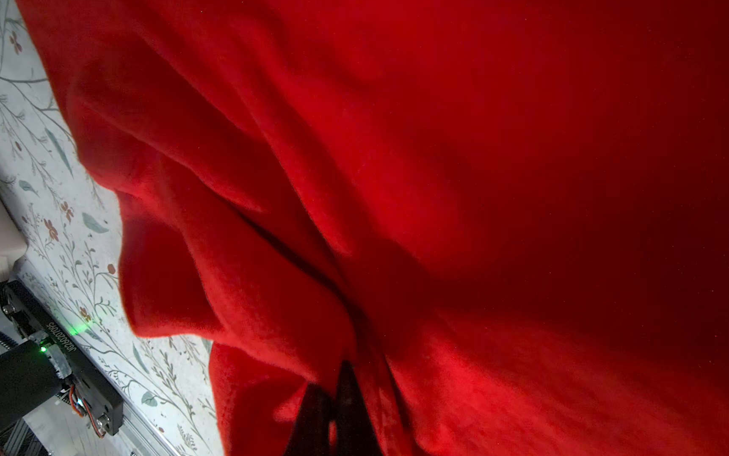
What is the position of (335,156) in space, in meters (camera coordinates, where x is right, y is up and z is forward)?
(-0.009, 0.020, 0.084)

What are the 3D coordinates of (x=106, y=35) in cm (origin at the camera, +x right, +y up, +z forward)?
(-9.8, 6.9, 9.6)

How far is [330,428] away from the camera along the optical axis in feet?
0.233

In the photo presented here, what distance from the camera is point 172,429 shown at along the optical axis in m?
0.239

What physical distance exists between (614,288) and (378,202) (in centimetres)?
6.1

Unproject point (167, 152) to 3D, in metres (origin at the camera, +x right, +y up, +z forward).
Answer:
(-0.069, 0.025, 0.091)

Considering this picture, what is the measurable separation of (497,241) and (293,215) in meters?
0.062

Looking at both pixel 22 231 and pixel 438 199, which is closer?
pixel 438 199

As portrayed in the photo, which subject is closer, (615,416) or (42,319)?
(615,416)

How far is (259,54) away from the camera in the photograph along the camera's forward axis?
0.257 feet

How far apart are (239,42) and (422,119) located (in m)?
0.058

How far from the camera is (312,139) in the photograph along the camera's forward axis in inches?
3.28

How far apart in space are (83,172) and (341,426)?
0.701ft

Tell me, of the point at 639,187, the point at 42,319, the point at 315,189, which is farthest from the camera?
the point at 42,319

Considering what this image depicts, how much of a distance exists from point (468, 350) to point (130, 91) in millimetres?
142

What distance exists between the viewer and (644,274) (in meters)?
0.074

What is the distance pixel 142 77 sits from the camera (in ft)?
0.302

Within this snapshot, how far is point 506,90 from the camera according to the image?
67 mm

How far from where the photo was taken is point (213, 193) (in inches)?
3.68

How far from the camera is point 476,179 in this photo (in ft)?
0.249

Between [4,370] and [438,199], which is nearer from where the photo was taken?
[438,199]

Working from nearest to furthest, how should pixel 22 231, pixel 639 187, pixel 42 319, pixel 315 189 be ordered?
1. pixel 639 187
2. pixel 315 189
3. pixel 22 231
4. pixel 42 319

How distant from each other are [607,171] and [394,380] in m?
0.088
